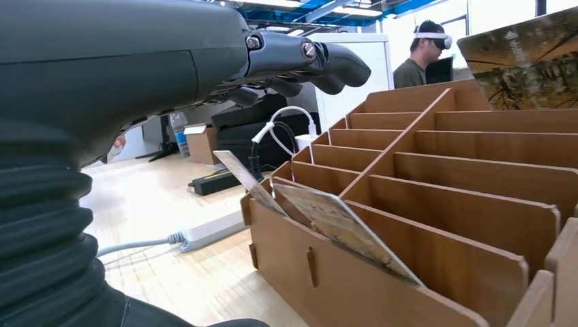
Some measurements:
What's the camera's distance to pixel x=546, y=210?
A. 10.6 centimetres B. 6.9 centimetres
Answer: A
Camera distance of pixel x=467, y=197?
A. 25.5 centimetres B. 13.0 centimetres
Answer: B
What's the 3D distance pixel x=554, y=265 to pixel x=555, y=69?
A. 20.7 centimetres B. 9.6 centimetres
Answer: B
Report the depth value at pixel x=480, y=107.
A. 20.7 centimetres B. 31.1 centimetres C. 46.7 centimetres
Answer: A
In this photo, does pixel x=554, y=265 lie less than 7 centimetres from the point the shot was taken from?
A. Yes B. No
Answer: B
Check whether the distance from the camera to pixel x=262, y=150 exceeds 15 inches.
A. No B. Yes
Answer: B
